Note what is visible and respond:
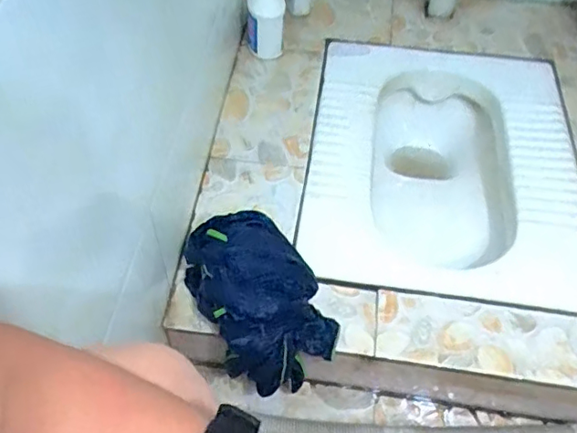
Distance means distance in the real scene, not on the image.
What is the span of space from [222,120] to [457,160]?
439mm

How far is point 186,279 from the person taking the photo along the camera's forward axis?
0.71 meters

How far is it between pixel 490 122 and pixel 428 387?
0.50 m

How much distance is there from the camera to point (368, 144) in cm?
94.2

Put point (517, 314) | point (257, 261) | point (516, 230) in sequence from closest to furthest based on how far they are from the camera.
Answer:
point (257, 261) < point (517, 314) < point (516, 230)

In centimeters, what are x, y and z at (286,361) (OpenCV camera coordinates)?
(-0.3, 16.9, 63.9)

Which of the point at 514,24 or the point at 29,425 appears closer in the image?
the point at 29,425

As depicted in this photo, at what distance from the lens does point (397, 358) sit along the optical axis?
668 millimetres

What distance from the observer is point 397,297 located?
71.8 cm

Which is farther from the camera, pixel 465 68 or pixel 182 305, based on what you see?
pixel 465 68

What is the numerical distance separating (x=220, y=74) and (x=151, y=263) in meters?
0.38

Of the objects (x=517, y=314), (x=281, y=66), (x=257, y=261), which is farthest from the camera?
(x=281, y=66)

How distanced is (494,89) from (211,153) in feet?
1.74

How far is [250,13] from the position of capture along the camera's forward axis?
3.174ft

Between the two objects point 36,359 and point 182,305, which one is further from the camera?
point 182,305

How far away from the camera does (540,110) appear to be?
969mm

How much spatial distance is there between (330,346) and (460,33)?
2.419 ft

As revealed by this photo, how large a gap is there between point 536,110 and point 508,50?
167 millimetres

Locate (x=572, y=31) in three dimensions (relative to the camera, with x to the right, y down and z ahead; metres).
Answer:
(0.533, -0.347, 1.070)

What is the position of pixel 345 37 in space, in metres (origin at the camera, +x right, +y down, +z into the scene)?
(0.107, -0.337, 1.055)

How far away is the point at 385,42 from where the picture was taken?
107.3 centimetres

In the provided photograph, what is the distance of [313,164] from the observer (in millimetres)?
870

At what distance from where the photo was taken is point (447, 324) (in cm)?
69.8
